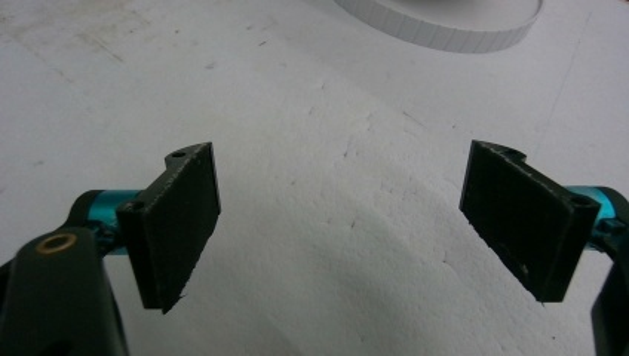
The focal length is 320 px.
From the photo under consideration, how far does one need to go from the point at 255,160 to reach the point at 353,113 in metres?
0.054

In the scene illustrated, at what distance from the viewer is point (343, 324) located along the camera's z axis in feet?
0.341

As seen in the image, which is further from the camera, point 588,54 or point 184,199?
point 588,54

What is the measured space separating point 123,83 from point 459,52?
0.185m

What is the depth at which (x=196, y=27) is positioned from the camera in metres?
0.171

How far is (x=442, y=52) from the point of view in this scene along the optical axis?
0.639 feet

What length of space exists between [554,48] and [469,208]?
19.3cm

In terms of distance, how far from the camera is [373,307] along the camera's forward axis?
108 mm

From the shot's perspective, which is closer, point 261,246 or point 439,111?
point 261,246

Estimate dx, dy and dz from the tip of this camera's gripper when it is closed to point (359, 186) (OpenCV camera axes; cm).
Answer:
(1.0, -0.3, 2.1)

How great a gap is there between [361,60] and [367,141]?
0.190ft

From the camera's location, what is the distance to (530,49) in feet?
0.701

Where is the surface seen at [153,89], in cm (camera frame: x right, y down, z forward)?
(-7.2, -3.9, 14.4)

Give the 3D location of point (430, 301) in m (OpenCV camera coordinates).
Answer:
(0.041, 0.043, 0.112)

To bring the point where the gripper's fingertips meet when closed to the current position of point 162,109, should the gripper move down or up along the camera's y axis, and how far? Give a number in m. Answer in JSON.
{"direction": "up", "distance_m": 0.036}

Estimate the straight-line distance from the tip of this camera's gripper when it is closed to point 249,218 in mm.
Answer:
34

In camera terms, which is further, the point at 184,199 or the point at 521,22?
the point at 521,22

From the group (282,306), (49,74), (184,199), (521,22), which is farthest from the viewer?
(521,22)

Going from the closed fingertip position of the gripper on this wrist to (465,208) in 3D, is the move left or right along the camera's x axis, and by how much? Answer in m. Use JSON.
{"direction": "right", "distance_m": 0.040}

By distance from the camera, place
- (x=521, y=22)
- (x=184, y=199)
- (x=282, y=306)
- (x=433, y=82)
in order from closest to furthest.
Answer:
1. (x=184, y=199)
2. (x=282, y=306)
3. (x=433, y=82)
4. (x=521, y=22)

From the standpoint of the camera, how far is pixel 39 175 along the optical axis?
114mm

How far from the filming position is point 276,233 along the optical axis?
0.117 metres

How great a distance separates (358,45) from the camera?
7.29 inches

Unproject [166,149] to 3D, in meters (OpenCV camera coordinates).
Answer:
(-0.059, -0.011, 0.128)

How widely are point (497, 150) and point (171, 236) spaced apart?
3.45 inches

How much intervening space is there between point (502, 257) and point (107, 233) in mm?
97

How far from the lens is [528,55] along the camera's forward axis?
0.209 metres
